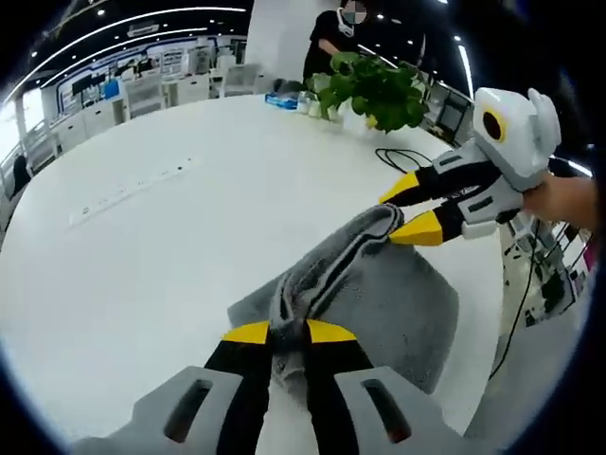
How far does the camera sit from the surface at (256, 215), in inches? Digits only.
10.2
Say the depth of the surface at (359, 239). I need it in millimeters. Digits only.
184
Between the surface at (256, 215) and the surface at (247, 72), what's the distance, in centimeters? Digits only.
264.8
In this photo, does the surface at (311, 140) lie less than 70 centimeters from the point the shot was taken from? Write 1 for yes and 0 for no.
1
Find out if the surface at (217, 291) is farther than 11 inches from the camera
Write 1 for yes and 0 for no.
0
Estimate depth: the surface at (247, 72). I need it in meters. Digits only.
1.903
